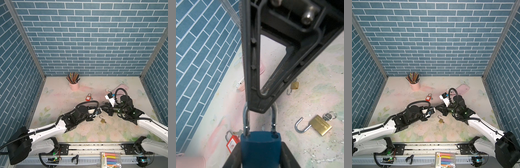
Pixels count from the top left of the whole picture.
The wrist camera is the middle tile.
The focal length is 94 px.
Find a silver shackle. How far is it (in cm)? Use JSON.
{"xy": [246, 116], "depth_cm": 8.3}
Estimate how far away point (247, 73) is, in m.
0.065
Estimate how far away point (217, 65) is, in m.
0.604
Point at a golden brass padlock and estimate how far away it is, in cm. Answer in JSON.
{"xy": [320, 125], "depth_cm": 20.6}
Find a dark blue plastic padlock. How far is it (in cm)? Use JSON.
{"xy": [260, 147], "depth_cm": 8.1}
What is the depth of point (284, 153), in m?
0.076
